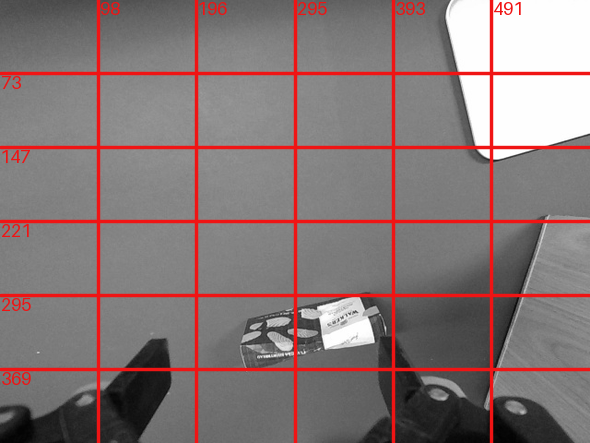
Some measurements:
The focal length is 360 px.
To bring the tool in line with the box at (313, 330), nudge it right.
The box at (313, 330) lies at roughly 535mm from the camera.
